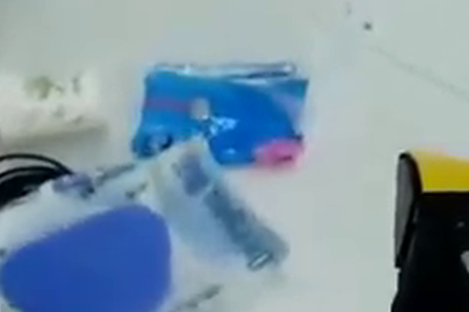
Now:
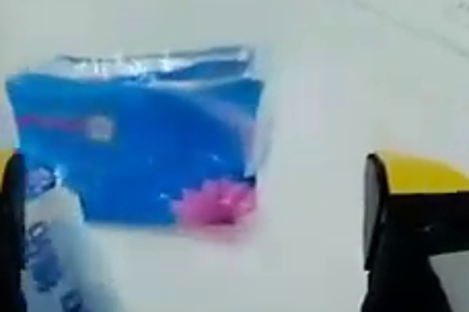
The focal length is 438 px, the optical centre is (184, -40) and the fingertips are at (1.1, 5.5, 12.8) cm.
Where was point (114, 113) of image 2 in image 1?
[210, 98]
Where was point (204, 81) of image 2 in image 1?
[271, 79]
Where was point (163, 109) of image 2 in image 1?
[244, 97]
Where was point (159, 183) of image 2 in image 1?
[243, 142]
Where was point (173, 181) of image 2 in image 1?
[250, 144]
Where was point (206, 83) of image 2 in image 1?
[273, 81]
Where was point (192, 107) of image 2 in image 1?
[263, 96]
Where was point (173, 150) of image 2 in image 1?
[251, 122]
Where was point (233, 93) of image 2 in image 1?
[290, 87]
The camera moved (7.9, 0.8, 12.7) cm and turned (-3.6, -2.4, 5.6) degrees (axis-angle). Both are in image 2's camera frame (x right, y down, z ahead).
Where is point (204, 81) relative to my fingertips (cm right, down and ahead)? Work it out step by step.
Same point in image 1: (271, 79)
Lens distortion: small
With the camera's turn undone = (271, 79) rotated by (3.6, 2.4, -5.6) degrees = (299, 41)
Shift in x = 299 − 204 = 95 px
Pixels from centre = 299 − 184 = 115 px
Depth = (focal length × move right − pixels from centre × move ahead) / shift = (438 × 7.9 − 115 × 12.7) / 95 = (3460.2 − 1460.5) / 95 = 1999.7 / 95 = 21.0 cm
Right of the camera ≈ 1.0 cm
Down from the camera ≈ 6.0 cm
From the fingertips = (right, down, depth) − fingertips = (1.0, 6.0, 21.0) − (1.1, 5.5, 12.8) = (-0.1, 0.5, 8.2) cm
Would closing now pinch that exact spot? no
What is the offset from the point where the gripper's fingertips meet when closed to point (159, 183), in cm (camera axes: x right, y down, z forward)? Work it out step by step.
Same point in image 1: (243, 142)
Lens distortion: too large to triangulate
Depth ≈ 17.7 cm
Right of the camera ≈ -1.1 cm
Down from the camera ≈ 10.0 cm
From the fingertips = (right, down, depth) − fingertips = (-1.1, 10.0, 17.7) − (1.1, 5.5, 12.8) = (-2.2, 4.5, 4.9) cm
Would closing now pinch that exact spot? no
